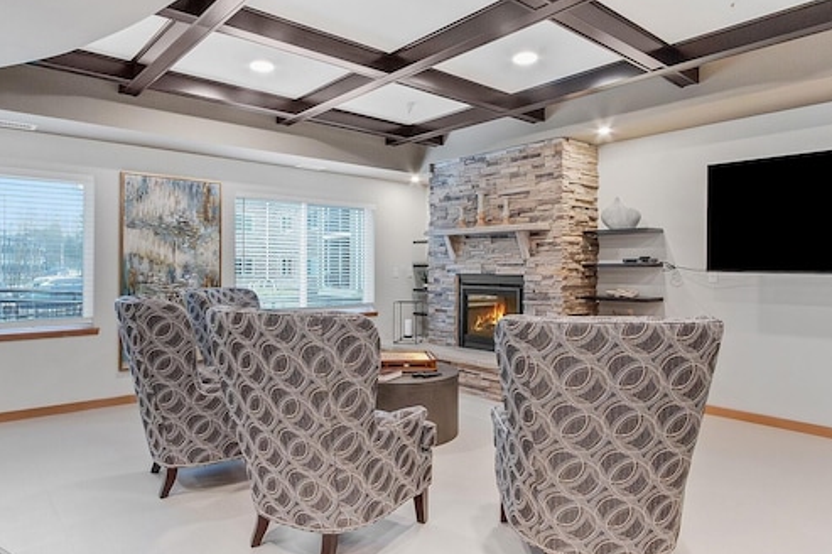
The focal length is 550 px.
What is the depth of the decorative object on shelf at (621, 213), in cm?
514.5
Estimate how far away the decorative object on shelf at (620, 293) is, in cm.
522.3
